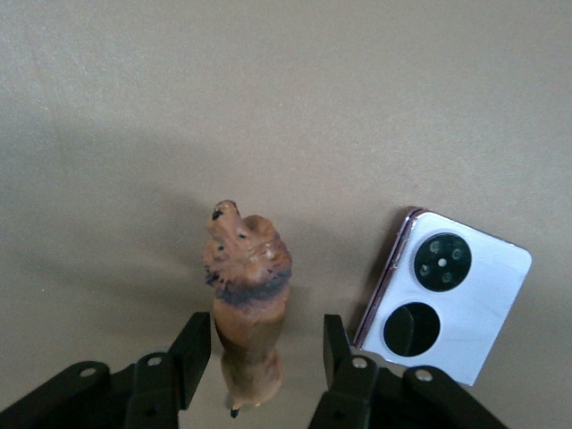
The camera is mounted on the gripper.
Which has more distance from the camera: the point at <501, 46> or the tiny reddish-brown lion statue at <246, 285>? The more distant is the point at <501, 46>.
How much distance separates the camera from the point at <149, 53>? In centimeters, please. It's about 16.2 centimeters away.
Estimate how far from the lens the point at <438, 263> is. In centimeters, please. 17.0 centimeters from the camera.
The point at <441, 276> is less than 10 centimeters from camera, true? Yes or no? no
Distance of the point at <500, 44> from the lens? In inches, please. About 6.9 inches from the camera.
